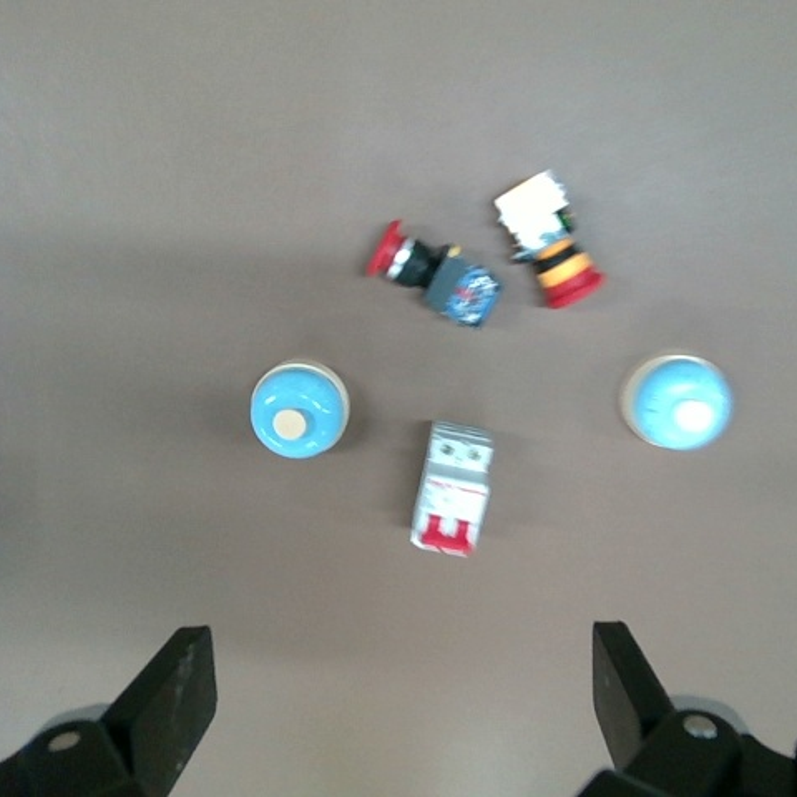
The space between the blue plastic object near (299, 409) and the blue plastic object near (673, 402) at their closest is 7.1in.
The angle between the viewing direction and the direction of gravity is 16 deg.
